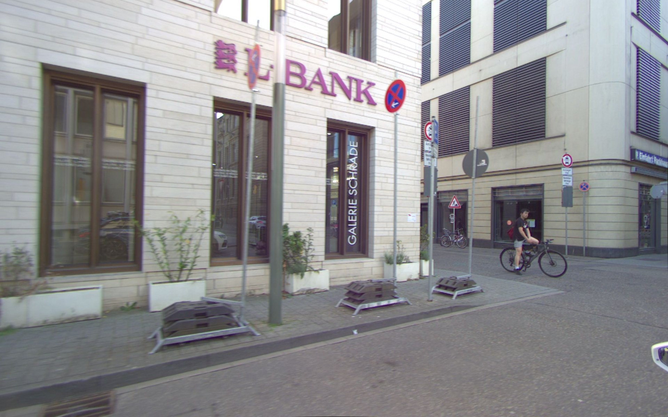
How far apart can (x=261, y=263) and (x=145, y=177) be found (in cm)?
256

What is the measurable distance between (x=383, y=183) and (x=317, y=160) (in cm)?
188

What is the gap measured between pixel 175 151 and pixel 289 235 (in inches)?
101

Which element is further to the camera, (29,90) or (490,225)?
(490,225)

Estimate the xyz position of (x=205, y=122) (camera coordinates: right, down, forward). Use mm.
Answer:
(-2334, -1511, 6110)

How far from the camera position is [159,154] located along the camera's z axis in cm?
580

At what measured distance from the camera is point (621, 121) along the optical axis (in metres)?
15.8

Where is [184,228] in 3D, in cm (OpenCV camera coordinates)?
(-264, 30, 596)

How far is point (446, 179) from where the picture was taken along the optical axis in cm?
2294

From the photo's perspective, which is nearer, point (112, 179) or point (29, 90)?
point (29, 90)

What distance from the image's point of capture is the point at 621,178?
15.8 m

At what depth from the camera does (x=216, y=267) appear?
6.27 meters

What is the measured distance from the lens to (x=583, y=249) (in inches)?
629

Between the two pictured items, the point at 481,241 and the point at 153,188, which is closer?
the point at 153,188

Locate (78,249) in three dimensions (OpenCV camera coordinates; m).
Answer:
(-6.22, 0.90, 8.27)

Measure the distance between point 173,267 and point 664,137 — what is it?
25456 mm

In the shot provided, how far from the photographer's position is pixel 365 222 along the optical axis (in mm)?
8307

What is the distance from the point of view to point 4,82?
4759mm

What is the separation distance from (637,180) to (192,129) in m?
20.4

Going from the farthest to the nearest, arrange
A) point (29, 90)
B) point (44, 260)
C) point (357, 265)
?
point (357, 265), point (44, 260), point (29, 90)

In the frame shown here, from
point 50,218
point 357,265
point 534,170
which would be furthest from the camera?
point 534,170

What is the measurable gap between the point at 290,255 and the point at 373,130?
3.53 metres

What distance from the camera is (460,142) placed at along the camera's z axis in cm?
2212
